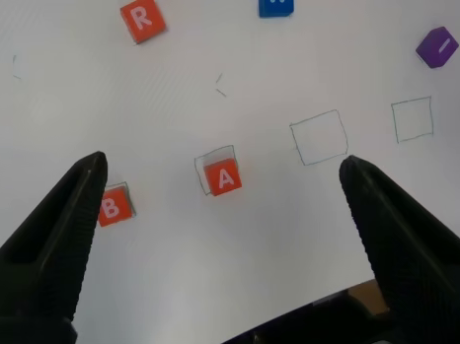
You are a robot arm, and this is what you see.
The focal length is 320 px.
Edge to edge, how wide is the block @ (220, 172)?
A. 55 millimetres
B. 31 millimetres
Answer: B
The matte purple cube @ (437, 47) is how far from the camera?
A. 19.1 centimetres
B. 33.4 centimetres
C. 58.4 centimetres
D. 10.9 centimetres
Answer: B
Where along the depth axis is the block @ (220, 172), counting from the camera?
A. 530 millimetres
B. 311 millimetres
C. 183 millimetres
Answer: B
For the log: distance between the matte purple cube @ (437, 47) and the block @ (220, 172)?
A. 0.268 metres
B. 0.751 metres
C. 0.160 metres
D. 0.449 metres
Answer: A
